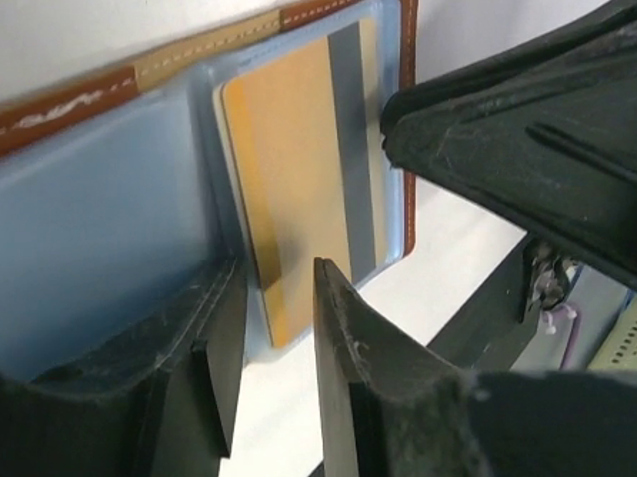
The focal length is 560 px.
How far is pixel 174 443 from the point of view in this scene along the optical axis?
0.219 ft

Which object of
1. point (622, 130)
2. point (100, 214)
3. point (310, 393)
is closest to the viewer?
point (100, 214)

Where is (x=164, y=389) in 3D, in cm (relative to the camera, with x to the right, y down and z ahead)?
(-1.8, 1.8, 6.6)

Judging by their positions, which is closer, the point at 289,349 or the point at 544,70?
the point at 544,70

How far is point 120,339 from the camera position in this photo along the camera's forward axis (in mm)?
88

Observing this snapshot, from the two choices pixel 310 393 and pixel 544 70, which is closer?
pixel 544 70

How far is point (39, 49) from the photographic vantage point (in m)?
0.096

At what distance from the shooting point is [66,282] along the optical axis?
0.115 m

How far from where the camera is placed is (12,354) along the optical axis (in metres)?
0.111

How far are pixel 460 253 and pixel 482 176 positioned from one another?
0.455 feet

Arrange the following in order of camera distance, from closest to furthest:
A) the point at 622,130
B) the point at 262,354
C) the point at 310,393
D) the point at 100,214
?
the point at 100,214 → the point at 622,130 → the point at 262,354 → the point at 310,393

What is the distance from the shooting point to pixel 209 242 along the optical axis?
0.142 metres

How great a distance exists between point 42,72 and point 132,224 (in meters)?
0.037

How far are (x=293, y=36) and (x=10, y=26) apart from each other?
6.6 cm

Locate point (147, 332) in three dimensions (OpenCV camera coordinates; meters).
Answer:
(-0.028, 0.015, 0.090)

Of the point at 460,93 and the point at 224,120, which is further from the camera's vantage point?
the point at 460,93

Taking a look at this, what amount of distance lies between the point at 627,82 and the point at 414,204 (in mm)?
95

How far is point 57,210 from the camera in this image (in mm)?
107

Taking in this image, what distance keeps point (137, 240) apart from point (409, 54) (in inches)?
4.12

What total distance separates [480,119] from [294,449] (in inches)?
6.06

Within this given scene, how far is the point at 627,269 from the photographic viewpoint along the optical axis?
5.75 inches

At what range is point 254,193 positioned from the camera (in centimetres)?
14.1

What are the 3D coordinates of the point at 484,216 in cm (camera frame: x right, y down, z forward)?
(8.4, -1.2, 28.8)
